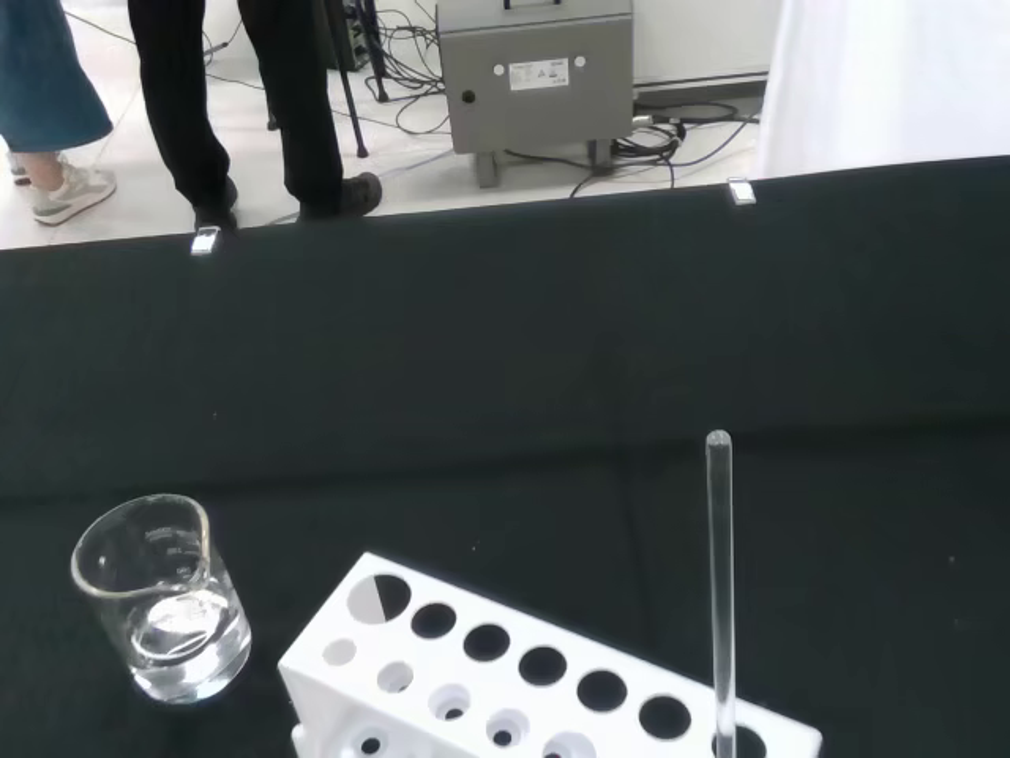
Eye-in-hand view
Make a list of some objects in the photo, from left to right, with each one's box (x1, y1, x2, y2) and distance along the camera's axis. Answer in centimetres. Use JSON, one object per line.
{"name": "glass beaker", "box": [71, 494, 251, 704], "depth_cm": 53.1}
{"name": "silver metal clip", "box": [191, 226, 221, 256], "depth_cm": 90.7}
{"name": "white test tube rack", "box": [279, 553, 821, 758], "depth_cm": 43.7}
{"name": "gray metal box", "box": [437, 0, 633, 153], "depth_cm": 223.9}
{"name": "black cable", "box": [612, 122, 686, 161], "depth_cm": 255.3}
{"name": "glass stirring rod", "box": [705, 431, 735, 758], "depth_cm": 30.1}
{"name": "silver metal clip", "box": [728, 177, 756, 205], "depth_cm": 89.8}

